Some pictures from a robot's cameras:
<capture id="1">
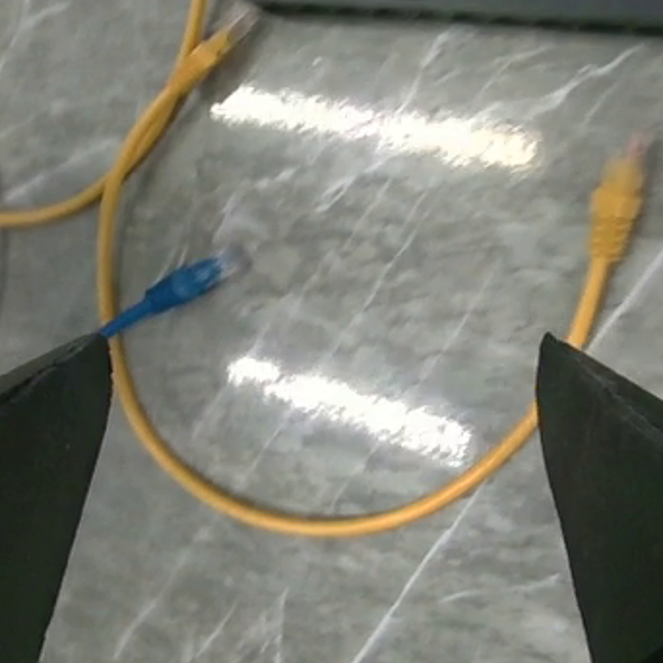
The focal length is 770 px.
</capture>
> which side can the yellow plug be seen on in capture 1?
right
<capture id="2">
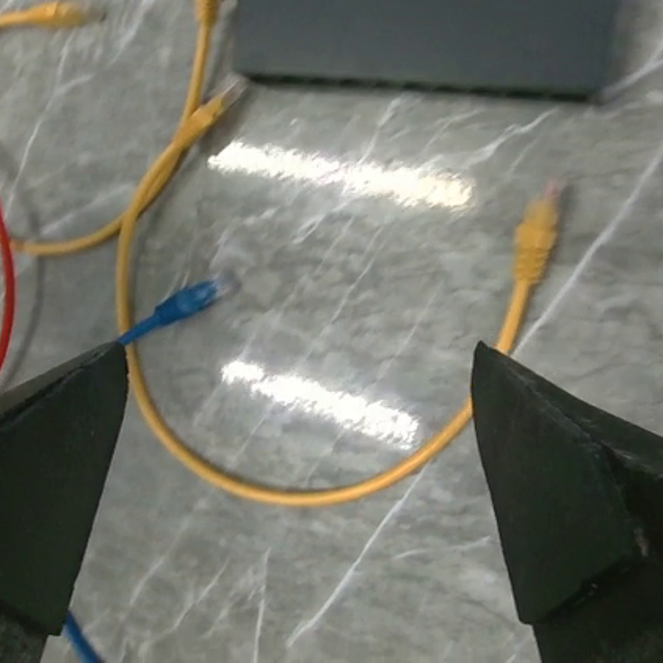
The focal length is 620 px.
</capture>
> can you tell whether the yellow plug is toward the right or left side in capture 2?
right
